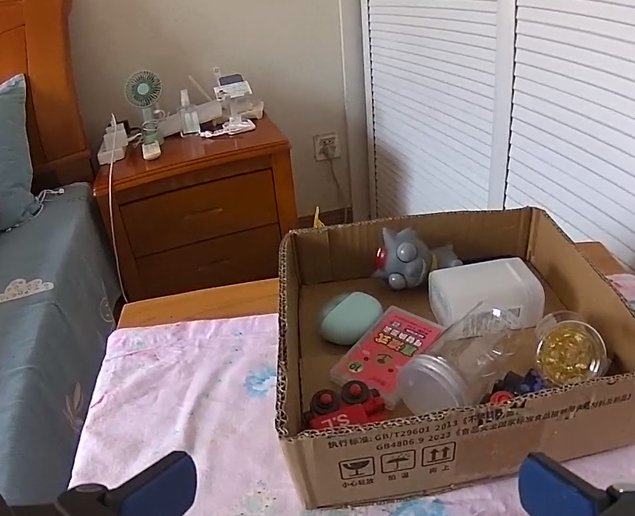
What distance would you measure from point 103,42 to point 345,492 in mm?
1392

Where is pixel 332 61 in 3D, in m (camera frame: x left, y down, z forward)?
(-0.039, -0.622, 1.486)

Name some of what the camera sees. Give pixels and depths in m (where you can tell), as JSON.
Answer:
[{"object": "wooden nightstand", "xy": [196, 204], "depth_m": 1.166}, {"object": "pink card box", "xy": [386, 351], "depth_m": 0.365}, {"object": "clear jar", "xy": [450, 375]}, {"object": "cardboard box", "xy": [470, 452], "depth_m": 0.265}, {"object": "white container", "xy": [487, 291], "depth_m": 0.371}, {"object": "pink floral cloth", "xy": [203, 385], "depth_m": 0.400}]

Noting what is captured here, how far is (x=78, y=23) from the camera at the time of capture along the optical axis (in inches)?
46.91

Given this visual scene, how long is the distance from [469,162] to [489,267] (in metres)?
0.661

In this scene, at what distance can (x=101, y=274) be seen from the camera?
105.8cm

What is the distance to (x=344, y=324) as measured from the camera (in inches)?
15.48

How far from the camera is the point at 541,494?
0.107 meters

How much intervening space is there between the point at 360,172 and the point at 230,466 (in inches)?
55.78

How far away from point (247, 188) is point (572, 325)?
3.134 feet

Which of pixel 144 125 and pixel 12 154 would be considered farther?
pixel 144 125

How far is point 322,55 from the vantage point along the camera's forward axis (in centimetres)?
146.6

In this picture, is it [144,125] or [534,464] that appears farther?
[144,125]

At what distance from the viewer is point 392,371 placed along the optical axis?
1.145 feet

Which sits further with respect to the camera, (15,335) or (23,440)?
(15,335)

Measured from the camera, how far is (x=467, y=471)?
27.6cm

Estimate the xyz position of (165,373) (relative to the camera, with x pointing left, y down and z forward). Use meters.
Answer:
(0.135, 0.097, 0.415)

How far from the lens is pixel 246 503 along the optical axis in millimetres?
298
